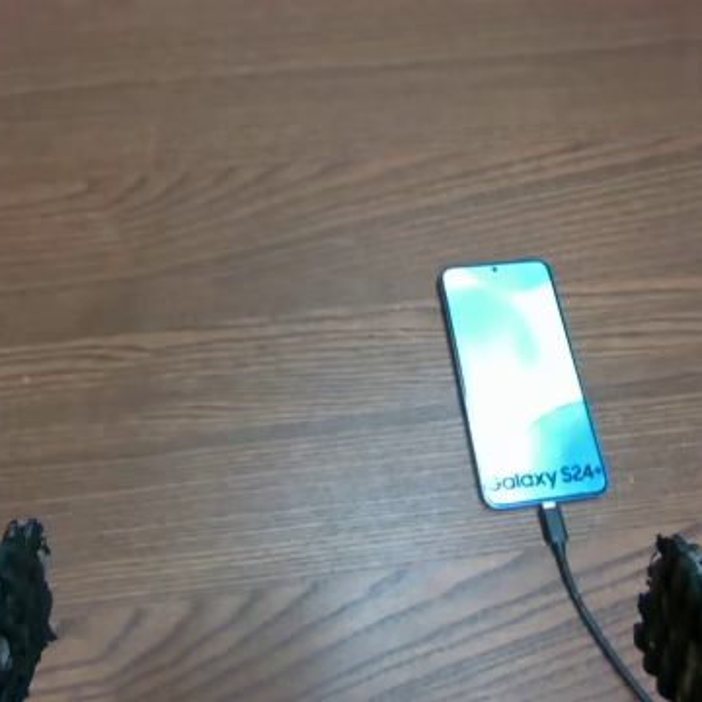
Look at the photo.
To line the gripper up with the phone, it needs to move 10.3 cm right.
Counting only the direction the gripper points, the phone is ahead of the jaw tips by 26.3 cm.
